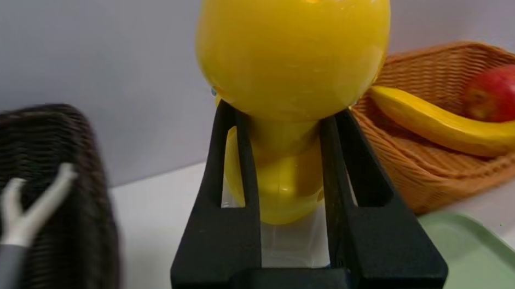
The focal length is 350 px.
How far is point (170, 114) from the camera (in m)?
0.34
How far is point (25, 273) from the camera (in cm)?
25.8
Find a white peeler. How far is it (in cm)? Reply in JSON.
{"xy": [22, 223], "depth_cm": 23.5}
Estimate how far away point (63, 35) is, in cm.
25.8
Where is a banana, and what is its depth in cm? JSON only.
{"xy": [452, 130], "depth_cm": 38.3}
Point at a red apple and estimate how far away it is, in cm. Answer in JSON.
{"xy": [504, 92], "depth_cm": 38.3}
